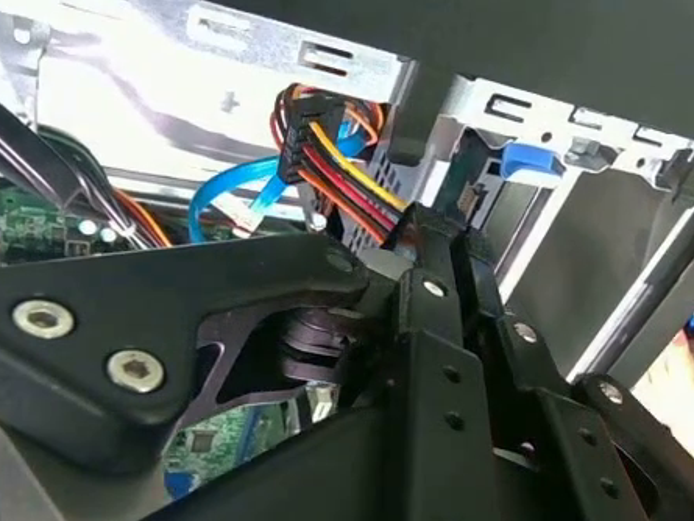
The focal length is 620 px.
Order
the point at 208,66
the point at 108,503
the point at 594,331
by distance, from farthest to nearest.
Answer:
the point at 208,66 > the point at 594,331 > the point at 108,503

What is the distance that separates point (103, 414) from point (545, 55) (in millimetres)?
118

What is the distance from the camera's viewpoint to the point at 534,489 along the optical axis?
0.09m

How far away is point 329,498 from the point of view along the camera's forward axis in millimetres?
73

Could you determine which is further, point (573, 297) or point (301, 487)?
point (573, 297)

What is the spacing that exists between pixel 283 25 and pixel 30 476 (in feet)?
0.31

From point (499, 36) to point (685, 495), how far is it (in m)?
0.10

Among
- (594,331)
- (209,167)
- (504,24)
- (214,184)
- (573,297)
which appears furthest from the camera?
(209,167)

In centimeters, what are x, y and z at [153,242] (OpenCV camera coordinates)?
(-8.0, -0.7, 26.6)

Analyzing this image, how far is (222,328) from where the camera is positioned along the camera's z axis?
3.68 inches

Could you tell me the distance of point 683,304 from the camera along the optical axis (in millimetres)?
203

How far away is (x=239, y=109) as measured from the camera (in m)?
0.32

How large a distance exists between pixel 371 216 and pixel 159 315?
86 mm

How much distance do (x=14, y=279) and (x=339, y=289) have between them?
0.05m

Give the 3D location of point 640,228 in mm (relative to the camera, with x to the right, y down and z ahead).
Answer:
(104, -11, 211)

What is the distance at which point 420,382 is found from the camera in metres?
0.09

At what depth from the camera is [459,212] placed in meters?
0.19

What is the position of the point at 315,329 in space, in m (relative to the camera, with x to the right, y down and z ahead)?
(-0.006, 0.013, 0.113)

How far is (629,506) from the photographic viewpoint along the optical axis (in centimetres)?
8.1

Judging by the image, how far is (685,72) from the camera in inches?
5.83

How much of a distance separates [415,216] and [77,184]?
0.376 ft

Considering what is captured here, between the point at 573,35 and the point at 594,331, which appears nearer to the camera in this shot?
the point at 573,35

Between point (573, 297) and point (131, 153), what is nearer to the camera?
point (573, 297)
